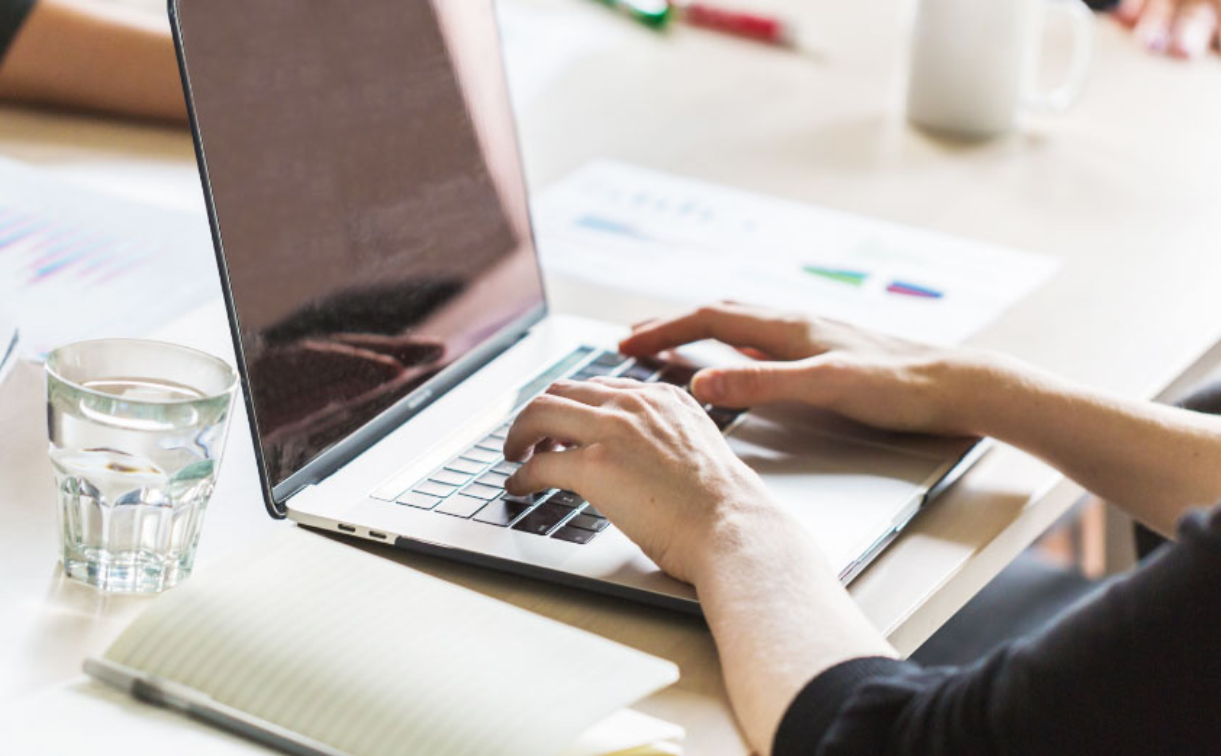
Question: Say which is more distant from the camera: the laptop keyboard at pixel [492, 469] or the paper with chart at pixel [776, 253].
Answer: My answer is the paper with chart.

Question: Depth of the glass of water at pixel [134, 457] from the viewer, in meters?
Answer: Maybe 0.888 meters.

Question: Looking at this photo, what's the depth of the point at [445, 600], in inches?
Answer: Roughly 34.1 inches from the viewpoint.

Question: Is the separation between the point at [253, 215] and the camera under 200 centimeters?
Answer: Yes.

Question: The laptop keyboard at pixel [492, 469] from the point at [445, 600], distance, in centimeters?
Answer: Approximately 12.5 centimeters.

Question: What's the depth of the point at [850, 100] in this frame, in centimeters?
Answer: Estimated at 152.1 centimeters.

